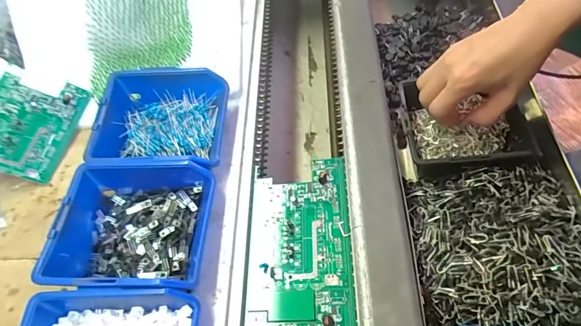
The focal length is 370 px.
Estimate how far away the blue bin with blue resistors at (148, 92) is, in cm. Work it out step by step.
Edges: (94, 119), (224, 118)
Physical span ≈ 14.4 cm
Apparent span = sqrt((224 - 94)^2 + (119 - 118)^2) = 130 px
Distance from the camera = focal length * physical span / apparent span = 370 * 14.4 / 130 = 41.0 cm
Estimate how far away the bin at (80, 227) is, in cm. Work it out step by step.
Edges: (32, 280), (211, 172)
Physical span ≈ 19.3 cm
Apparent span = sqrt((211 - 32)^2 + (280 - 172)^2) = 209 px
Distance from the camera = focal length * physical span / apparent span = 370 * 19.3 / 209 = 34.2 cm
